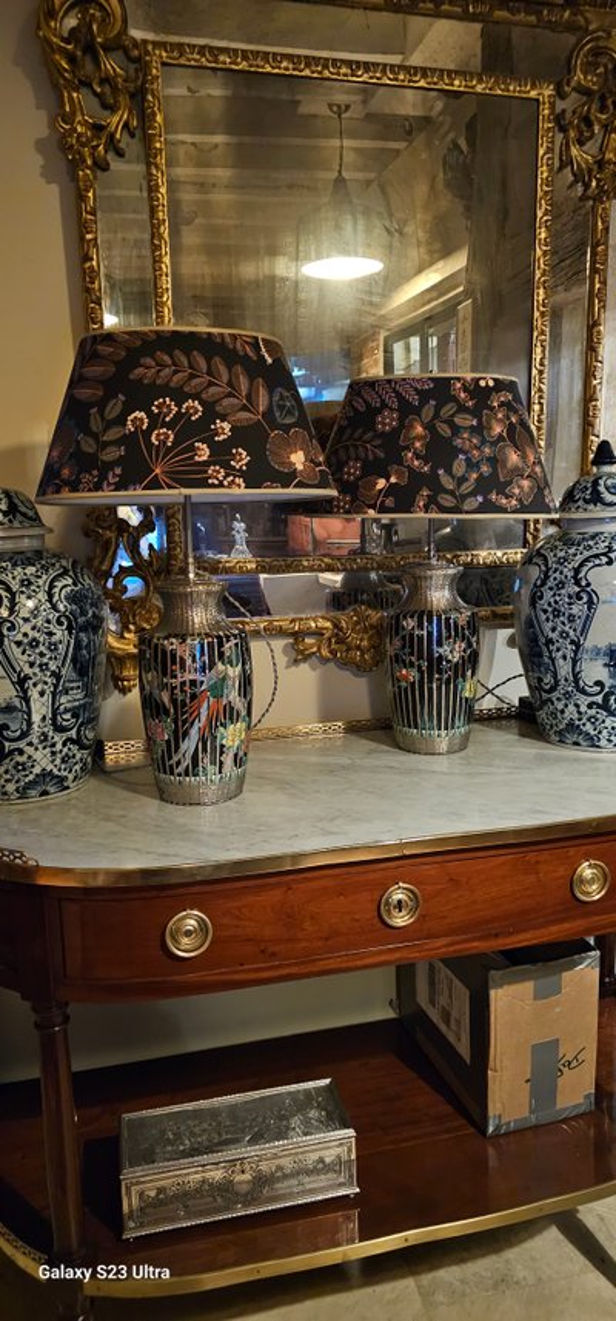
From one end to the other, the table lamp at (180, 457) is roughly 0.74 m.
The table lamp at (180, 457) measures 0.46 m across.
